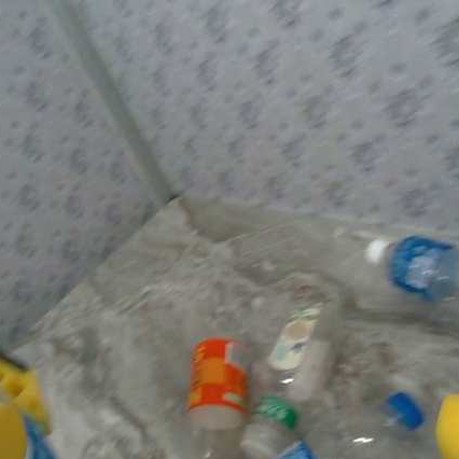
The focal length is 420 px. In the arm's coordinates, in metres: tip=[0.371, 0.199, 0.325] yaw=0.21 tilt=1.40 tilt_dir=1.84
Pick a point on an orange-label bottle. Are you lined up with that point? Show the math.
Orange-label bottle: pixel (219, 371)
Where the gripper would land if lowered vertically: below the picture
Gap right in the picture ≈ -0.097 m
Gap up in the picture ≈ 0.223 m
Picture right, in the arm's axes = (cos(yaw), sin(yaw)) = (cos(0.21), sin(0.21)) = (0.978, 0.208)
Picture up, in the arm's axes = (-sin(yaw), cos(yaw)) = (-0.208, 0.978)
Move = gap right × picture right + gap up × picture up = -0.097 × (0.978, 0.208) + 0.223 × (-0.208, 0.978) = (-0.141, 0.198) m
Goal = tip + move = (0.371, 0.199) + (-0.141, 0.198) = (0.230, 0.397) m
Distance to move = √((-0.141)² + 0.198²) = 0.243 m
Lined up (within 0.02 m)? 0.243 ≥ 0.02, so no
